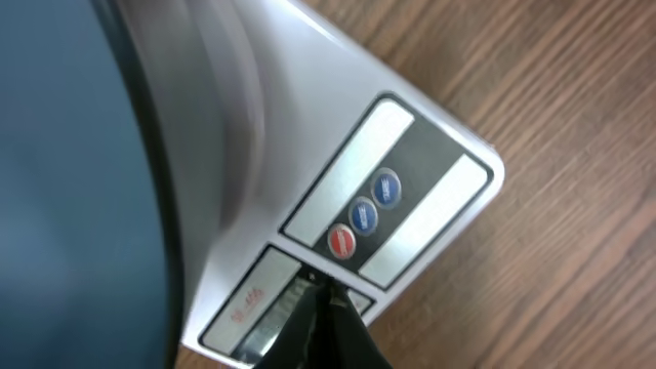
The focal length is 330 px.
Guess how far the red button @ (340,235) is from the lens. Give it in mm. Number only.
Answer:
134
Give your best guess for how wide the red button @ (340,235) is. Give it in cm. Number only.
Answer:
1.1
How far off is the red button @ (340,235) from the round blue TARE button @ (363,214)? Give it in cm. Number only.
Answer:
1.3
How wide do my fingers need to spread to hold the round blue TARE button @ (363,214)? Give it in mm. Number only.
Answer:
10
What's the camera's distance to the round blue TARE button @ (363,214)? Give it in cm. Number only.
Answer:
13.1
